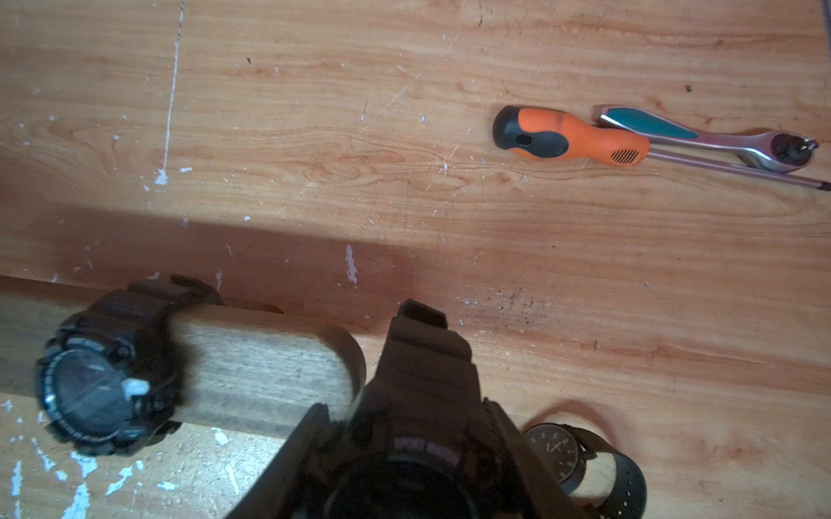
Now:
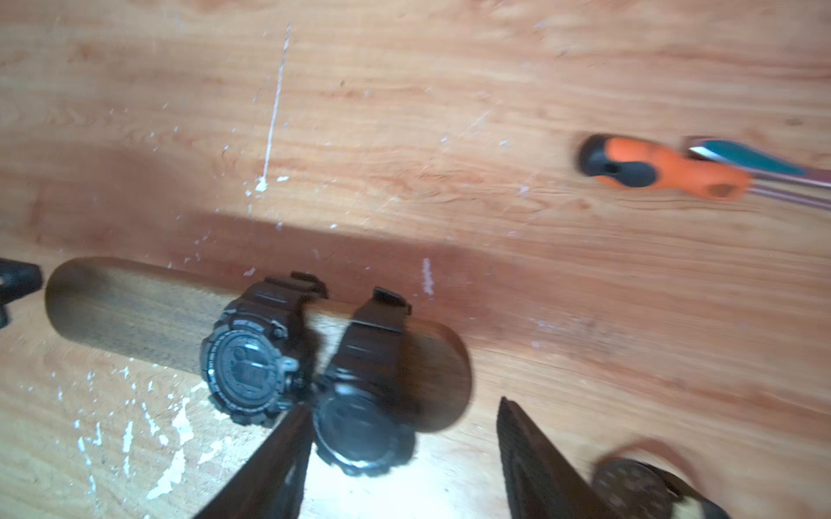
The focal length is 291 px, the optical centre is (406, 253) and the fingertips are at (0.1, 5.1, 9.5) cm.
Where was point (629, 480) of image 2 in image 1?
[549, 444]
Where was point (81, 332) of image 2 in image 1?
out of view
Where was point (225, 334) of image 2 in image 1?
[60, 354]
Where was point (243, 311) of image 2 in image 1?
[84, 326]
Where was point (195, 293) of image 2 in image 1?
[36, 307]
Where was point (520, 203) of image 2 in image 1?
[442, 181]
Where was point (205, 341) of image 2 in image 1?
[38, 363]
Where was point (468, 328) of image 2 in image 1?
[395, 312]
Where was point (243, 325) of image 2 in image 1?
[78, 344]
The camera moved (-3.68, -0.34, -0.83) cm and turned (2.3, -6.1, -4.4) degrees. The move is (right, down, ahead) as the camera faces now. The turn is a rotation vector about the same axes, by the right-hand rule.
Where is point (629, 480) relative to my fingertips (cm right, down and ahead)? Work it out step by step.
In image 1: (549, 444)
Lens distortion: small
Corrected for the turn = (549, 444) rotated by (-2.3, 6.1, 4.4) degrees = (577, 486)
Disparity in x = 577 - 629 = -52 px
Pixels from centre = 577 - 406 = 171 px
Depth = (focal length · move right - pixels from centre · move ahead) / disparity = (291 · (-3.68) - 171 · (-0.83)) / (-52) = (-1070.88 - (-141.93)) / (-52) = -928.95 / (-52) = 17.9 cm
Right of the camera ≈ 13.8 cm
Down from the camera ≈ 13.1 cm
Offset = (right, down, depth) - fingertips = (13.8, 13.1, 17.9) - (0.1, 5.1, 9.5) = (13.7, 8.0, 8.4) cm
Between the fingers? no
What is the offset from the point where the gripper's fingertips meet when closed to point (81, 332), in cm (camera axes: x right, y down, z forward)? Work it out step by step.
In image 1: out of view, so can't triangulate
Estimated depth ≈ 17.2 cm
Right of the camera ≈ -19.3 cm
Down from the camera ≈ 4.4 cm
Offset = (right, down, depth) - fingertips = (-19.3, 4.4, 17.2) - (0.1, 5.1, 9.5) = (-19.4, -0.7, 7.7) cm
Between the fingers? no
